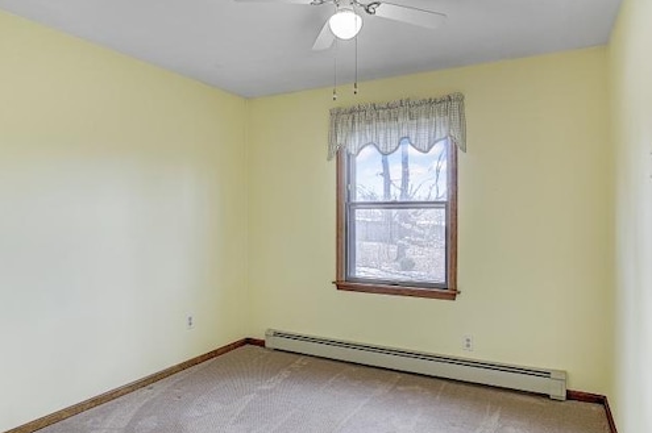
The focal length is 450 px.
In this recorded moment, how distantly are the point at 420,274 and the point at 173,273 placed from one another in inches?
82.6

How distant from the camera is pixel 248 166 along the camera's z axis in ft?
15.2

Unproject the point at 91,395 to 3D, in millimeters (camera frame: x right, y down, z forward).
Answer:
(-1625, 1243, 3160)

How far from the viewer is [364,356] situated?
155 inches

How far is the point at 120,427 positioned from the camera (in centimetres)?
284

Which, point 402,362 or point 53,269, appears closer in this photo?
point 53,269

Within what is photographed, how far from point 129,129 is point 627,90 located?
3.27 meters

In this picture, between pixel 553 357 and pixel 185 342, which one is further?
pixel 185 342

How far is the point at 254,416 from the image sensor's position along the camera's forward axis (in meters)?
2.98

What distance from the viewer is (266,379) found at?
3.61m

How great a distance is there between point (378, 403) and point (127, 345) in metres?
1.92

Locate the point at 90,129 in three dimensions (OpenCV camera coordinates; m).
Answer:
(-1.64, -0.61, 3.15)

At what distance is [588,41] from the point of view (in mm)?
3036

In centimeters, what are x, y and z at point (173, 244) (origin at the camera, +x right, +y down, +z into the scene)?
(-129, 23, 382)

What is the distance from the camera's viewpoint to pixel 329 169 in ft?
13.7

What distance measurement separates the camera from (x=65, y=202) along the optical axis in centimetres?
299

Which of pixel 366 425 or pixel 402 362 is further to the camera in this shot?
pixel 402 362

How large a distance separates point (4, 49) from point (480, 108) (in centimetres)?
323

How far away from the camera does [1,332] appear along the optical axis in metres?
2.66

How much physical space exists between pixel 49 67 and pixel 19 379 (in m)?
1.94

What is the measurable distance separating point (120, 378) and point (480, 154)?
10.6 ft
